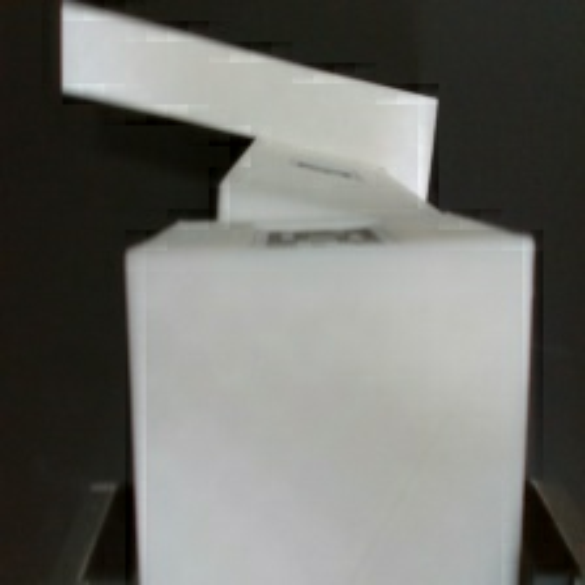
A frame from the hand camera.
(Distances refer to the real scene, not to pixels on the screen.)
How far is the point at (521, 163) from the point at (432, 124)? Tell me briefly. Close to 0.066m.
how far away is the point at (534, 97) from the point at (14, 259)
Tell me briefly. It comes to 0.285m.
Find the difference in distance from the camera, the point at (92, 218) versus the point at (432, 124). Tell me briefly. It's 0.038m farther away.
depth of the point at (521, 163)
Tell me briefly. I'd say 0.220m.
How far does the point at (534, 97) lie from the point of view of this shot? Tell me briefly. 0.216m or so.
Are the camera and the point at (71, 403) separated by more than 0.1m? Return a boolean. true
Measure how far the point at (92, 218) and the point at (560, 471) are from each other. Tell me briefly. Approximately 0.280m.
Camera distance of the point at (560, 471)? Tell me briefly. Approximately 0.245m.
